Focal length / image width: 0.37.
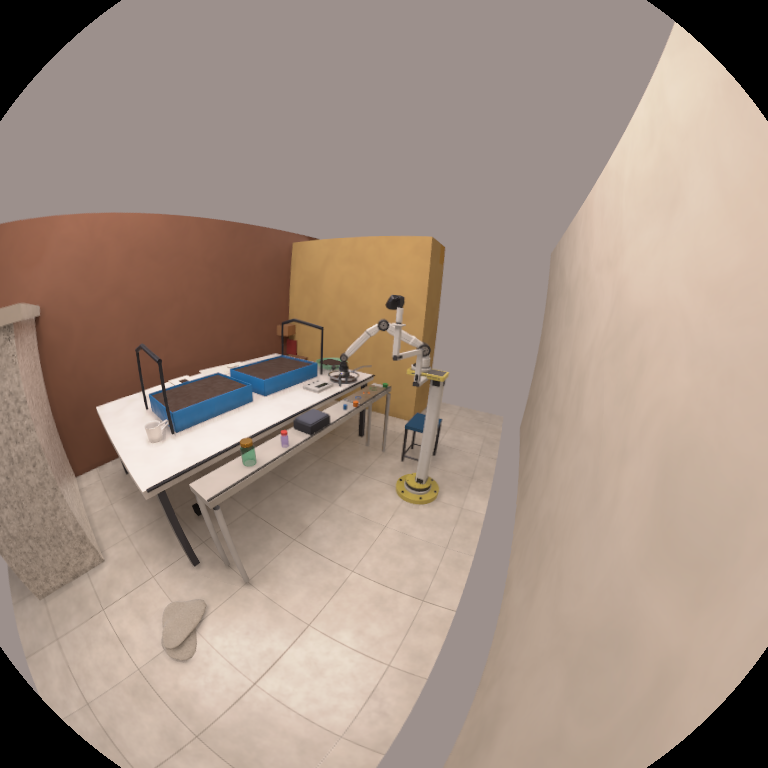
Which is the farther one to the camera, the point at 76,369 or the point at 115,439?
the point at 76,369

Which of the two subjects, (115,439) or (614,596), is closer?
(614,596)

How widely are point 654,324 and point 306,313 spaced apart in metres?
3.806

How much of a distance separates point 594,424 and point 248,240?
371.9 centimetres

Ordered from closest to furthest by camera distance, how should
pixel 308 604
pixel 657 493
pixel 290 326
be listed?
pixel 657 493 < pixel 308 604 < pixel 290 326

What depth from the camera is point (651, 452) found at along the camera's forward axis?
1.370 feet

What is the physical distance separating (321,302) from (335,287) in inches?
11.87

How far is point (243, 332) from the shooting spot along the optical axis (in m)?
3.205

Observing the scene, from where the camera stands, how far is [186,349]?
2.510 m

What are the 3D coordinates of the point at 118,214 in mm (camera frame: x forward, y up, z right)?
(1358, 1522, -2383)

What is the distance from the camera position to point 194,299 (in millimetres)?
2454

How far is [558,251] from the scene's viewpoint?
217.4 cm

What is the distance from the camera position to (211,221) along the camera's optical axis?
2.317 meters

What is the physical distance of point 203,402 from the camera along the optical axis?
155.8 cm

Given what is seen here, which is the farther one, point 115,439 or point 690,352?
point 115,439

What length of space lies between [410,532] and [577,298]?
74.45 inches

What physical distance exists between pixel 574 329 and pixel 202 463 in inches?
87.28

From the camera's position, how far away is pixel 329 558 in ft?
4.859

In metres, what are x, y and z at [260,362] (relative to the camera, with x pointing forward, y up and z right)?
(2.554, 0.210, -1.206)

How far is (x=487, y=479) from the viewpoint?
2376 mm

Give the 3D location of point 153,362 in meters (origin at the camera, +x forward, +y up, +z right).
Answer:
(2.164, 0.218, -2.335)

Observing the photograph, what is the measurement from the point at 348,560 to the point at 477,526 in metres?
0.968

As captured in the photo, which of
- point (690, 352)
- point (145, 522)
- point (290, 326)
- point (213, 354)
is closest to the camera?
point (690, 352)
